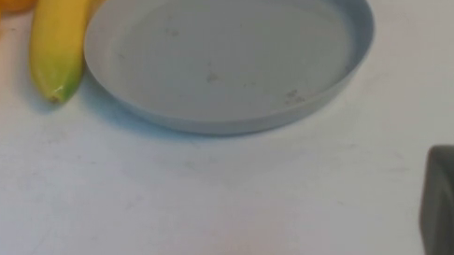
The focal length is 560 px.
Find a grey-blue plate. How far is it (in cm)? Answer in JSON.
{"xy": [237, 122], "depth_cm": 29.9}
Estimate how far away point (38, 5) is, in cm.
37.1
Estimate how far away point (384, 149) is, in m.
0.30
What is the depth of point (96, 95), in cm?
33.9
